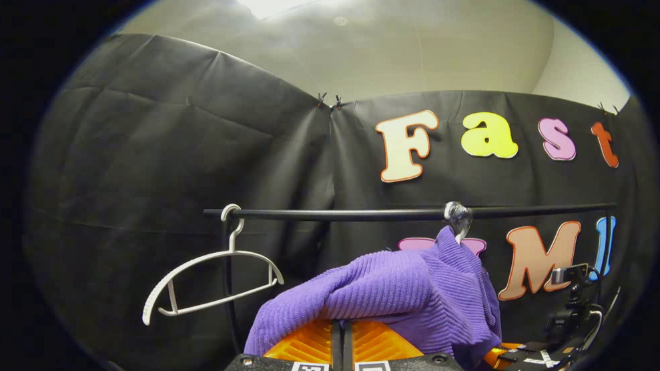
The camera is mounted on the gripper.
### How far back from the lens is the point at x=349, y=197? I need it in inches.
Roughly 33 in from the viewpoint.

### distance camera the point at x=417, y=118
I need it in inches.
Its depth is about 30 in.

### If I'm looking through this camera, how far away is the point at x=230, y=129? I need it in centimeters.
Estimated at 59 cm.

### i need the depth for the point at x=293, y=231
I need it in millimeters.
Maybe 715 mm.

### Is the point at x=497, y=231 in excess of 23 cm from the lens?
Yes.

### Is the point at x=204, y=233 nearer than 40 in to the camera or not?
Yes.

